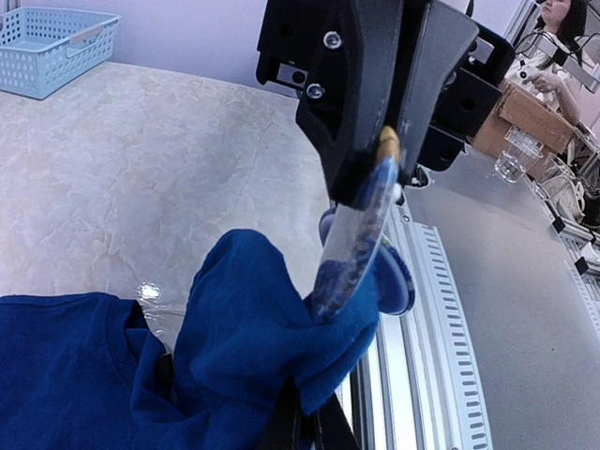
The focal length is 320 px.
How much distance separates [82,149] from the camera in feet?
1.049

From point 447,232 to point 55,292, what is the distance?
44.5 cm

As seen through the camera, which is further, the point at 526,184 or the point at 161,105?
the point at 526,184

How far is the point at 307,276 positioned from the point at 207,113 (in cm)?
27.9

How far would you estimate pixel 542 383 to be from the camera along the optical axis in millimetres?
278

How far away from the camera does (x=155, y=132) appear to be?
0.376 m

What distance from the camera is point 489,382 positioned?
0.267m

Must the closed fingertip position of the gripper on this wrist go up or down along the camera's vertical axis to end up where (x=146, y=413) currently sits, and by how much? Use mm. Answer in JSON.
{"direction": "down", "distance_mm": 68}

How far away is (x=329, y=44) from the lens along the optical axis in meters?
0.096

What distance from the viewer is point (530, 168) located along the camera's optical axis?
64.9 centimetres

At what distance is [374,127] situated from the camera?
6.2 cm

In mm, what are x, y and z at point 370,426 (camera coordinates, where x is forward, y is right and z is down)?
(67, 17, 49)

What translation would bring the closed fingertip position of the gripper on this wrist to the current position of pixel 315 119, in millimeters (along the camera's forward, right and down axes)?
(15, 5, -88)

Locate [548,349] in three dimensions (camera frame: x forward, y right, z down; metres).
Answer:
(0.318, 0.326, 0.165)

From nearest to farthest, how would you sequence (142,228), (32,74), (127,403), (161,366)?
(127,403)
(161,366)
(142,228)
(32,74)

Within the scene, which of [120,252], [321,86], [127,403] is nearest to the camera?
[321,86]

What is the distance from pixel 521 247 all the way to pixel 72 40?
76.6 cm

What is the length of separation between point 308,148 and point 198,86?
216mm

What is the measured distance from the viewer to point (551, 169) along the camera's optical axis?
611 mm

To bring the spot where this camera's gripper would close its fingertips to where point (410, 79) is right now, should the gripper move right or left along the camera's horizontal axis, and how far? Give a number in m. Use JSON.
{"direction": "right", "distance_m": 0.025}

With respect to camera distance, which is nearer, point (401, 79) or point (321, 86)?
point (401, 79)

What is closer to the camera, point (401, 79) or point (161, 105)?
point (401, 79)

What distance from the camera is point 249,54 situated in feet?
1.771

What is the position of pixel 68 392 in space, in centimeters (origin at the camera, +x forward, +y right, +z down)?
(16.0, -15.2, 11.3)

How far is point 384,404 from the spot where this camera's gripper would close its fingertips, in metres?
0.182

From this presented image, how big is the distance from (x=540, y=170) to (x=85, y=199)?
0.878 meters

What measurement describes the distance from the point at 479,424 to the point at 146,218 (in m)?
0.369
